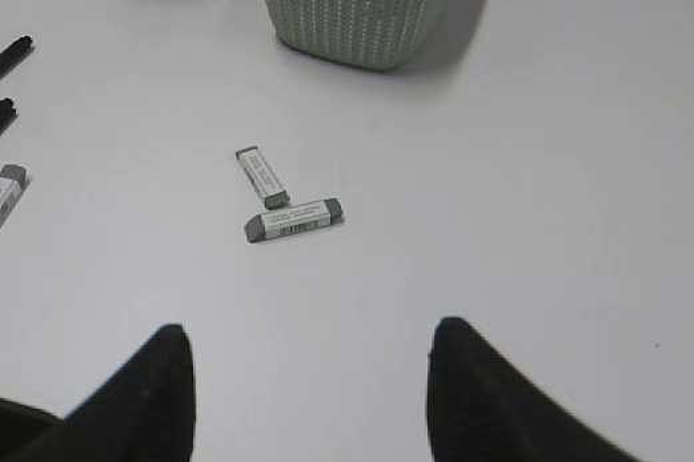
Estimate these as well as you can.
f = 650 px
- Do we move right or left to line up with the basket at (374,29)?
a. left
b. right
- b
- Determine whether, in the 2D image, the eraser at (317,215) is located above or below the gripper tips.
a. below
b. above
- b
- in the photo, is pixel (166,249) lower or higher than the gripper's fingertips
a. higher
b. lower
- a
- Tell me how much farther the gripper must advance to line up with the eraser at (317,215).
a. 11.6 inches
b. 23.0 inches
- a
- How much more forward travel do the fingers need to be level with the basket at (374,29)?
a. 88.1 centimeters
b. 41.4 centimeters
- b
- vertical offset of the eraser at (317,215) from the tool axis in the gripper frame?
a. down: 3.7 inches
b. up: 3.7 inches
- a
